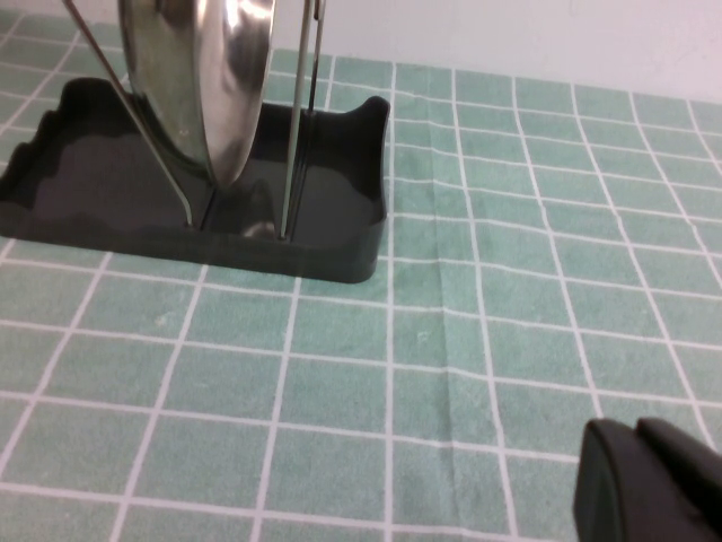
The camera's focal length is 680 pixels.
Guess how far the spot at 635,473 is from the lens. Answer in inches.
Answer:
3.7 inches.
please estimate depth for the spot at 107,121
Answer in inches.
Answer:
17.4 inches.
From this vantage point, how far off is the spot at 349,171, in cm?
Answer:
44.0 centimetres.
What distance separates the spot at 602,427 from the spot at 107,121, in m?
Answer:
0.408 metres.
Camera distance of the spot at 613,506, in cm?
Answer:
9.7 centimetres.
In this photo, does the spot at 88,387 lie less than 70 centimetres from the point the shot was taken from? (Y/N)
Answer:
Y.
